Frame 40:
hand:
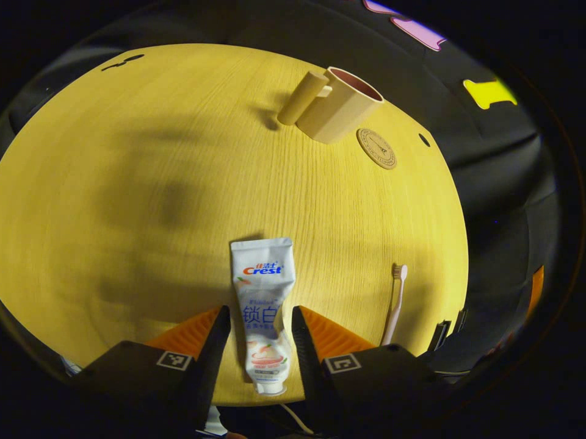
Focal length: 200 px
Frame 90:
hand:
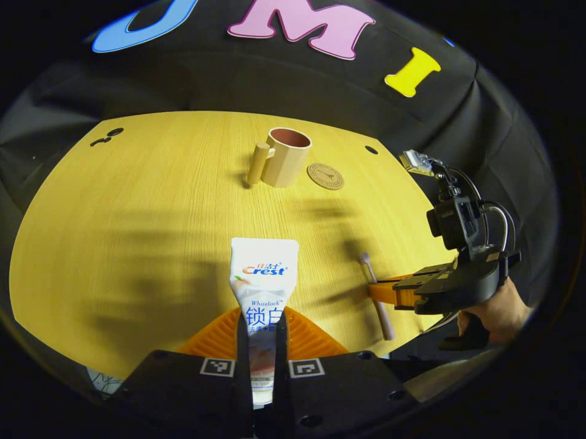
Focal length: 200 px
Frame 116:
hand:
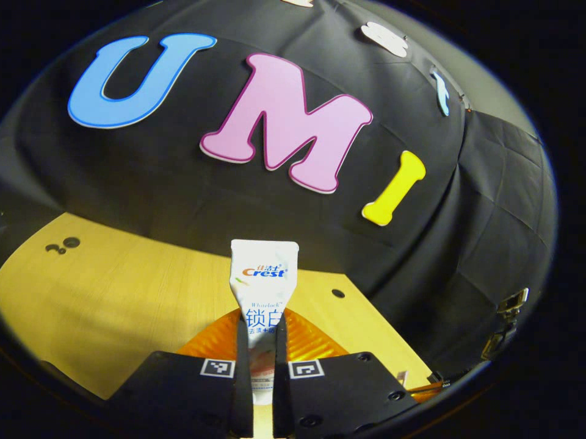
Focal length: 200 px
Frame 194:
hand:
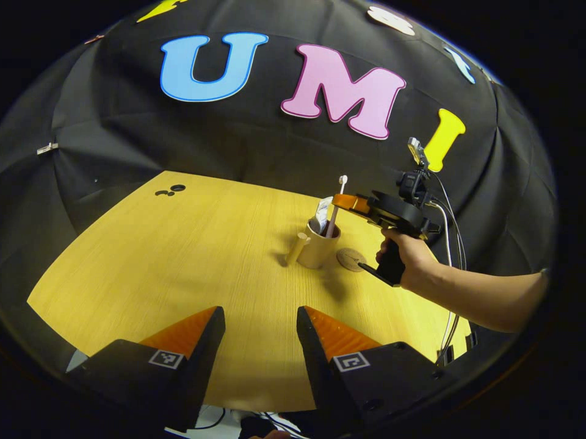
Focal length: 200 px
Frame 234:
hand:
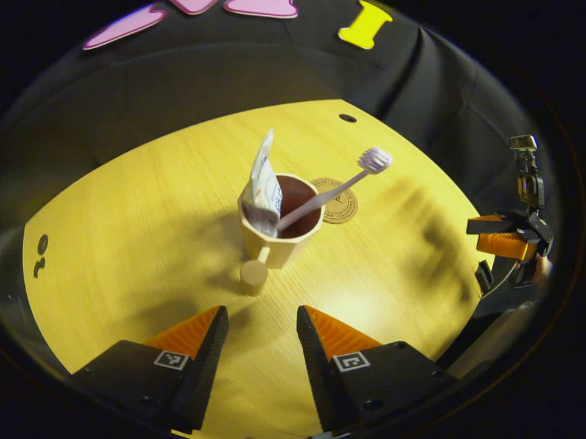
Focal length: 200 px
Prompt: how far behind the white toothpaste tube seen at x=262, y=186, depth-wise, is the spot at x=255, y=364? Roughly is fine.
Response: 3 cm

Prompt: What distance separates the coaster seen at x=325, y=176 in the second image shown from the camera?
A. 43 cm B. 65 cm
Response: A.

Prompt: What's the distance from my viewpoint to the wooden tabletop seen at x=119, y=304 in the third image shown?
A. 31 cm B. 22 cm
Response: B.

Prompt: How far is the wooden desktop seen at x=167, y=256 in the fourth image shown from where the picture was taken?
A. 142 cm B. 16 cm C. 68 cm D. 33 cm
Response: D.

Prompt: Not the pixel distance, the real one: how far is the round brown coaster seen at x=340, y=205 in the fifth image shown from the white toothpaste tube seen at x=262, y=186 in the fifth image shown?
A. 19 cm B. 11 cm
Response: A.

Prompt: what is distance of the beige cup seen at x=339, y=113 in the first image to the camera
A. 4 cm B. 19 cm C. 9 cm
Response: B.

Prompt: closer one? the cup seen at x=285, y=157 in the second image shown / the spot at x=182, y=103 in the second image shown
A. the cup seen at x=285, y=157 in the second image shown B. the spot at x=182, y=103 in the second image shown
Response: A.

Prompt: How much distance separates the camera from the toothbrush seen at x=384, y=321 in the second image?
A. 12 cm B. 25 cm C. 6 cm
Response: B.

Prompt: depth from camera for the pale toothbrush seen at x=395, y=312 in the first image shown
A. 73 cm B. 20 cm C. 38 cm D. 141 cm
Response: B.

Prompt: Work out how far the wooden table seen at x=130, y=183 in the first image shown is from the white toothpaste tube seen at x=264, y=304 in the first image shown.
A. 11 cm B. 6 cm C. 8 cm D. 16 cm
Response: D.

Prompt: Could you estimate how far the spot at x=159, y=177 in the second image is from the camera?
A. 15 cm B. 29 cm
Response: B.

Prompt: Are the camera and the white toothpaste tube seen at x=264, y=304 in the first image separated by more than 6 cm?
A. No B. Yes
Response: B.

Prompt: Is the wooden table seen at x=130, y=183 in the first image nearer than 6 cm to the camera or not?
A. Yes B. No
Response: B.

